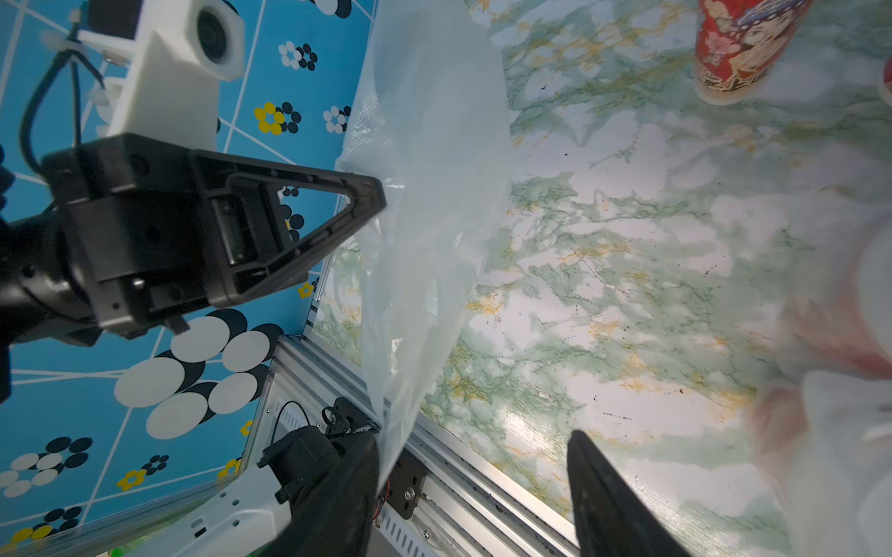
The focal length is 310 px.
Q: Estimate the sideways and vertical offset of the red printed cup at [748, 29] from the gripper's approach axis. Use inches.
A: right 7.8; up 5.3
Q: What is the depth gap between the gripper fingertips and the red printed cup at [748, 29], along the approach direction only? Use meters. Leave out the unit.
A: 0.207
